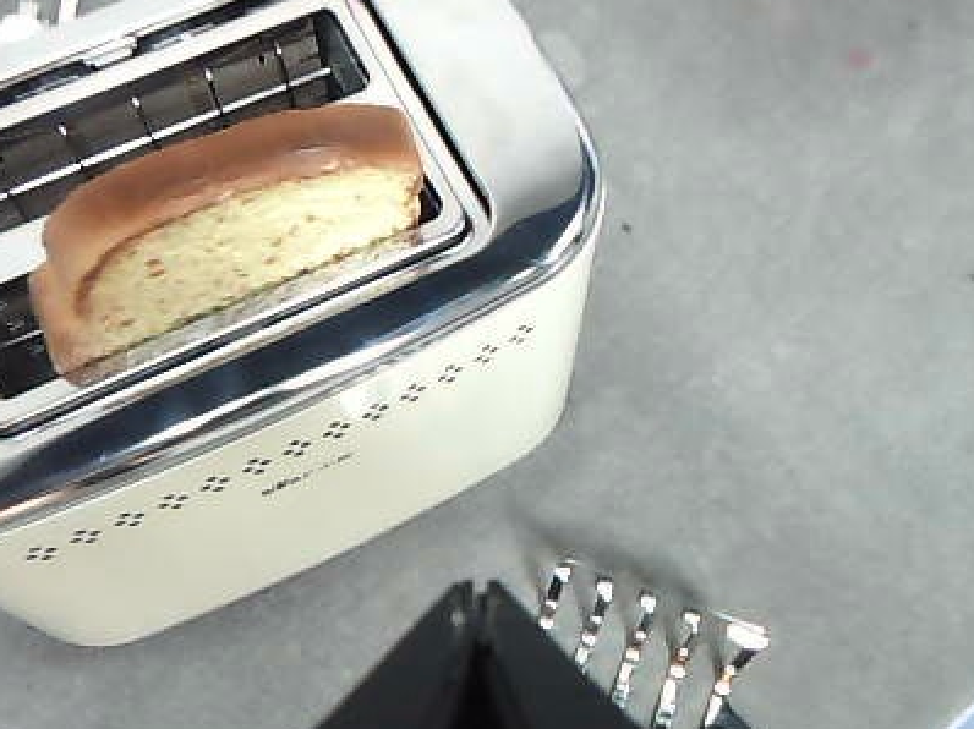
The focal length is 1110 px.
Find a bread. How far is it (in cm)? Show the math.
Location: (204, 221)
Opposite edges: (33, 299), (409, 133)
Size in pixels = √((409 - 33)² + (299 - 133)²) = 411 px
Real size ≈ 11.0 cm
Distance from the camera = focal length · real size / size in pixels = 1110 · 11.0 / 411 = 29.7 cm
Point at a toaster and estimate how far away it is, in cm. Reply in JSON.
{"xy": [297, 421], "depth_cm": 32.1}
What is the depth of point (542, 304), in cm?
34.2
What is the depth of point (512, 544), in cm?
47.7
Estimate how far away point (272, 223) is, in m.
0.293
